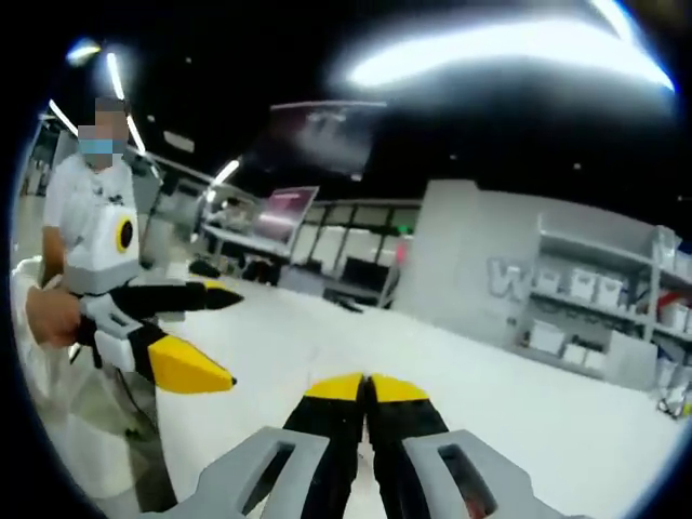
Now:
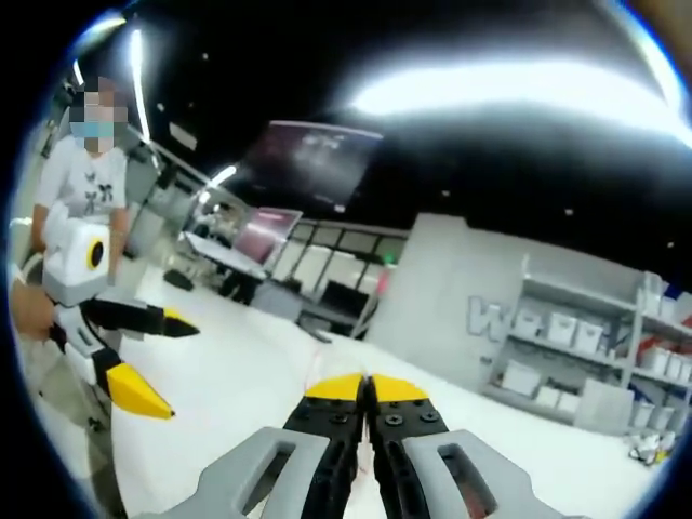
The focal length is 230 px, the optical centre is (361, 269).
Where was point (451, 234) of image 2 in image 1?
[463, 197]
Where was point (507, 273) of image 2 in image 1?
[523, 232]
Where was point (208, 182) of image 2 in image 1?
[212, 180]
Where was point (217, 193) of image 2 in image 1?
[223, 189]
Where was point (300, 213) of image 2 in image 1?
[316, 188]
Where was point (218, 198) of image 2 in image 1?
[225, 194]
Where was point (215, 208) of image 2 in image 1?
[223, 204]
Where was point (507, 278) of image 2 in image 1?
[523, 237]
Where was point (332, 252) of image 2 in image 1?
[347, 230]
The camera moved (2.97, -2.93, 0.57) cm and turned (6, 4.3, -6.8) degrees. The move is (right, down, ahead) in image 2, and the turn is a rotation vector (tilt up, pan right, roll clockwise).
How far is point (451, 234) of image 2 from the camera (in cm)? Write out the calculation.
Match in image 1: (463, 197)
Lens distortion: too large to triangulate
Depth ≈ 310.5 cm
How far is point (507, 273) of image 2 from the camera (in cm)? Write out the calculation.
Match in image 1: (523, 232)
Lens distortion: too large to triangulate
Depth ≈ 255.2 cm
